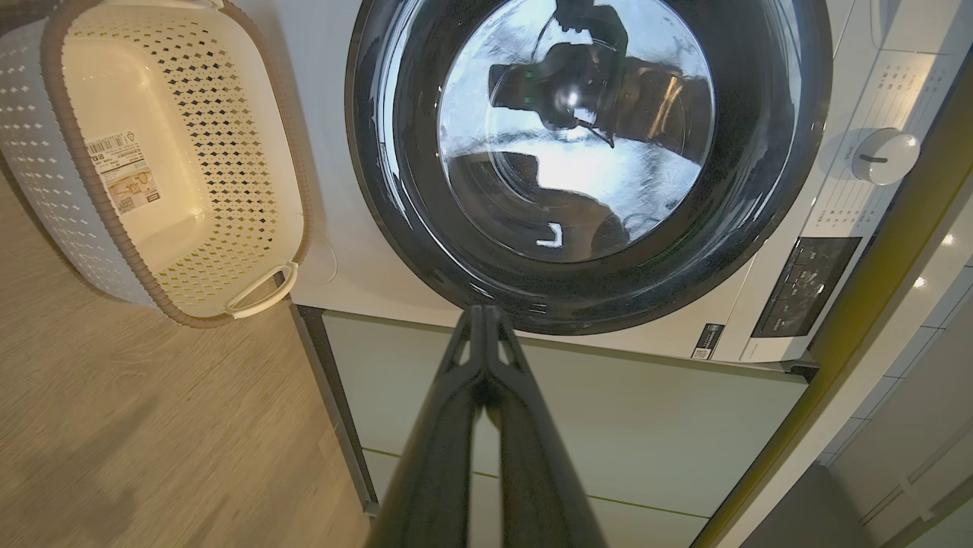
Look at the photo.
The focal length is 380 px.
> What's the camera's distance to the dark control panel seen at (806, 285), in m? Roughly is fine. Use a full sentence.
The dark control panel seen at (806, 285) is at a depth of 0.44 m.
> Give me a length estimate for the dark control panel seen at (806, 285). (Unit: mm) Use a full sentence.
Physically, the dark control panel seen at (806, 285) is about 140 mm in length.
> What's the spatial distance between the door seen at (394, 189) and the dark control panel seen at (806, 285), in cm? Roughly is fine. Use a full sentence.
The distance from the door seen at (394, 189) to the dark control panel seen at (806, 285) is 50 cm.
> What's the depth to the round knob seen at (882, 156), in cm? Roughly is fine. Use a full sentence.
Along the camera's viewing axis, the round knob seen at (882, 156) is 34 cm out.
